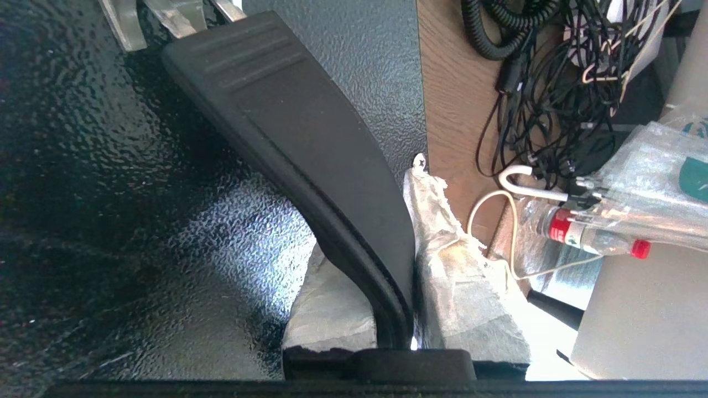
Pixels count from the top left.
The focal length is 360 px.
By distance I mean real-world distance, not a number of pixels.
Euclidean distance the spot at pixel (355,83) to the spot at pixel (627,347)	0.752 meters.
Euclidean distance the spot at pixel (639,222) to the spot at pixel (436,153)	0.358 meters.
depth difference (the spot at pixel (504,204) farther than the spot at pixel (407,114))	0.286 meters.
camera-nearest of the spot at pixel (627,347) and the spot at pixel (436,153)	The spot at pixel (436,153).
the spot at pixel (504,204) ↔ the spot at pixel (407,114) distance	0.398 meters.
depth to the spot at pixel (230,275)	0.356 meters.
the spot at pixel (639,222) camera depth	0.594 meters.
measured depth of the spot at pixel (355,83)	0.409 meters.
